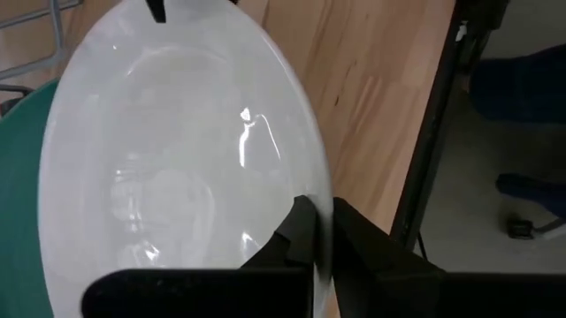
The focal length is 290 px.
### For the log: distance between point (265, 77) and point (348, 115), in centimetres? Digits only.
11.7

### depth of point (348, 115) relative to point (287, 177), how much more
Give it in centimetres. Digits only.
9.7

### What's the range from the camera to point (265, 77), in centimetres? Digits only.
11.6

